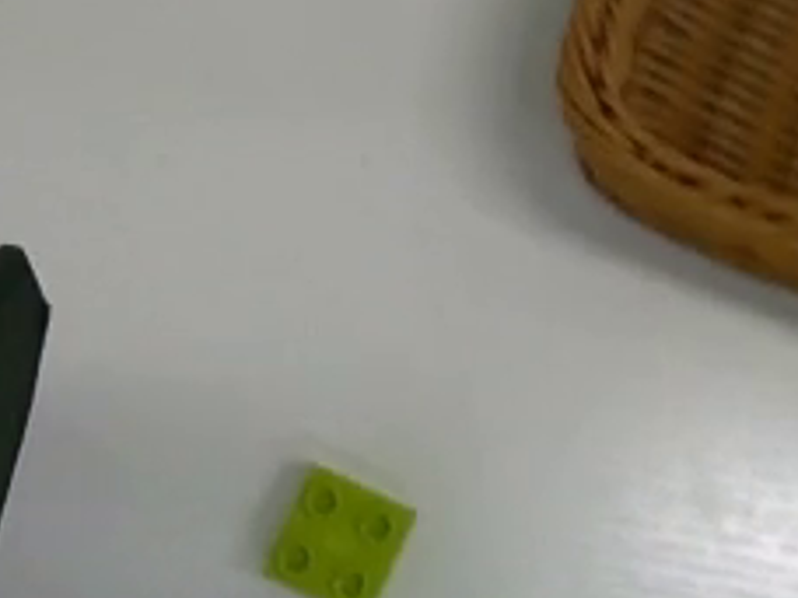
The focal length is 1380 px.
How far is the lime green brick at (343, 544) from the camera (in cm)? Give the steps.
Real size ≈ 3.1 cm
Edges: (285, 518), (390, 566)
Size in pixels = √((390 - 285)² + (566 - 518)²) = 115 px
Distance = focal length · real size / size in pixels = 1380 · 3.1 / 115 = 37.2 cm
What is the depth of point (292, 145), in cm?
40.9
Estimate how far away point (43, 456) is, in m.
0.383
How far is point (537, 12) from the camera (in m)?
0.422
